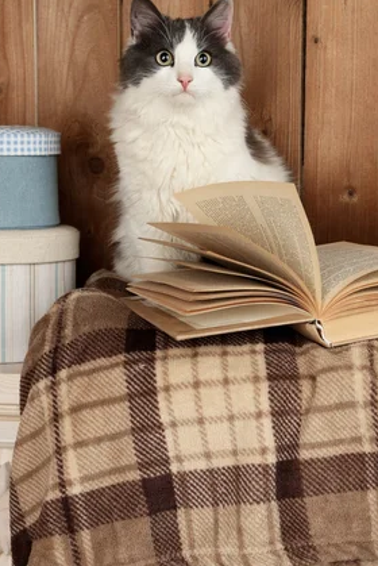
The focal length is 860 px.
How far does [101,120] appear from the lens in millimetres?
1478

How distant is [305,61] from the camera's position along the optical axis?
4.68ft

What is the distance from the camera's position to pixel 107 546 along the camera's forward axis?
918 millimetres

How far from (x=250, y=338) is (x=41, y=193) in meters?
0.46

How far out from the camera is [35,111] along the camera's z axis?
4.87 ft

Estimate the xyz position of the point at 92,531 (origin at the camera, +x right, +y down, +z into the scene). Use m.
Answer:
(-0.10, 0.27, 0.93)

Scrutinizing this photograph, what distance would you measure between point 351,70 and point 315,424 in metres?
0.71

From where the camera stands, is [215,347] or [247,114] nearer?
[215,347]

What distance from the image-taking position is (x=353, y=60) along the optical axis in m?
1.42

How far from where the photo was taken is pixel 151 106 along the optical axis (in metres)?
1.22

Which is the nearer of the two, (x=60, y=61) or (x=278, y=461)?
(x=278, y=461)

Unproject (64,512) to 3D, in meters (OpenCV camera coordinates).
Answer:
(-0.14, 0.25, 0.94)

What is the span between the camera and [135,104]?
124 centimetres

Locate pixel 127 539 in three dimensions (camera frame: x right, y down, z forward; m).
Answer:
(-0.07, 0.27, 0.92)

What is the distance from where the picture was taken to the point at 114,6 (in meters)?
1.44

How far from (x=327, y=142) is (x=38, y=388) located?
2.29ft

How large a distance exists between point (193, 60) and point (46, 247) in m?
0.34

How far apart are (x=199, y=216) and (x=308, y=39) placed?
53cm

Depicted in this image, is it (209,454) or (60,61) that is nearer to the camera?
(209,454)

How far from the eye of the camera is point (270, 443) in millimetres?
929

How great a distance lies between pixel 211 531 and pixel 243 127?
61 centimetres
